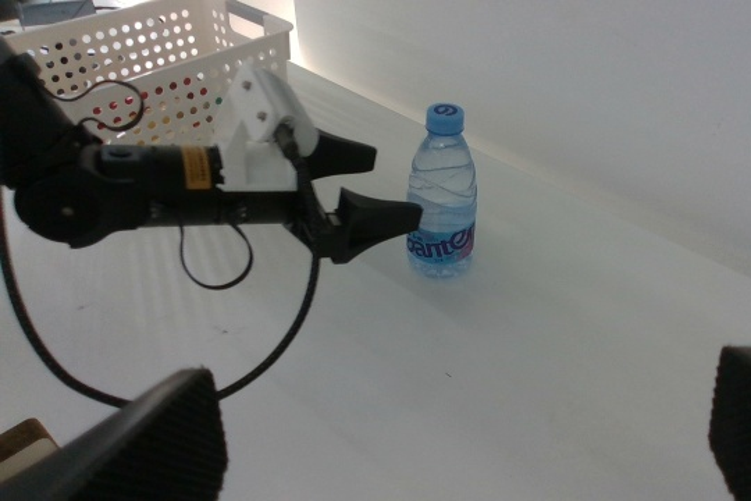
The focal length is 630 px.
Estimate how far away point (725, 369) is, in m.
0.12
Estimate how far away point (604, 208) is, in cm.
77.0
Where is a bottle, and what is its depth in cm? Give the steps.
Location: (442, 169)
Opposite edges: (408, 190), (476, 190)
Size in pixels = 476 - 408 = 68 px
Actual size ≈ 6.1 cm
Depth = focal length * actual size / size in pixels = 630 * 6.1 / 68 = 56.5 cm
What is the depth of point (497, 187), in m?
0.73
